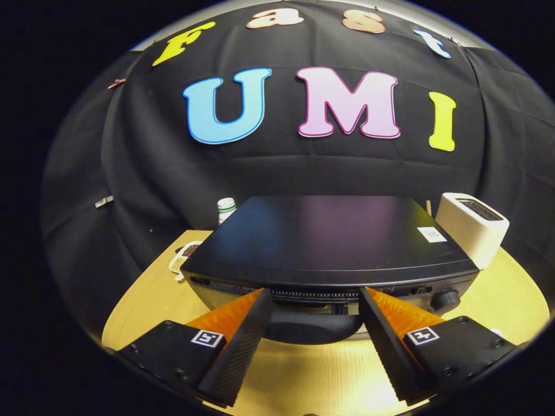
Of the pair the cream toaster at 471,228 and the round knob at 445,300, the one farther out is the cream toaster.
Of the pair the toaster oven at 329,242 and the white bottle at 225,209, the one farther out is the white bottle.
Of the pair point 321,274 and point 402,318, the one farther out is point 321,274.
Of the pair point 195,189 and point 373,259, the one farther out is point 195,189.
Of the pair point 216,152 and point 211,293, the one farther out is point 216,152.
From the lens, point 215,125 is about 598 mm away.
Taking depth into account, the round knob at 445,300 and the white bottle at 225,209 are 409 mm apart.
